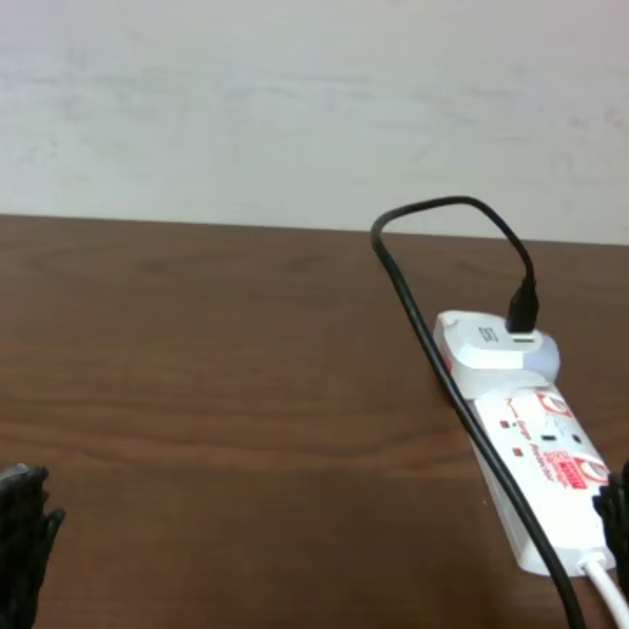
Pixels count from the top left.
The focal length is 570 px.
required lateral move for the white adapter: right
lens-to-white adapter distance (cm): 34.5
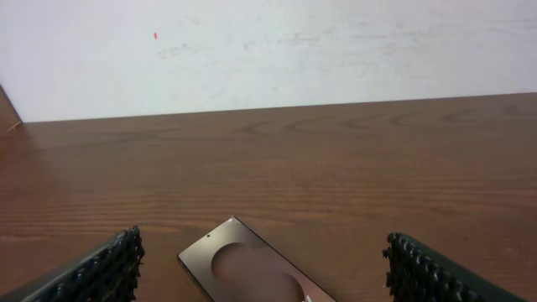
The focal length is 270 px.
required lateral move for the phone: left
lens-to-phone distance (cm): 25.9
